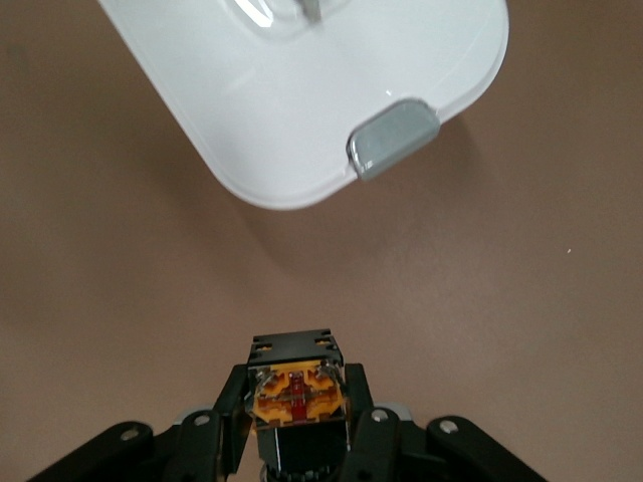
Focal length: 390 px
Q: Is point [336, 329] nearer to the camera than the switch at [394, 139], or the other way round?
A: switch at [394, 139]
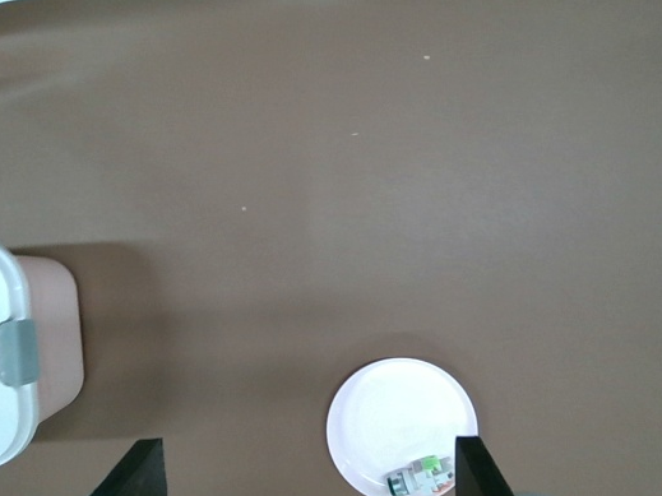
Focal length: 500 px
Q: Is point [540, 358] nearer to the camera than point [21, 330], or the other way round?
A: point [21, 330]
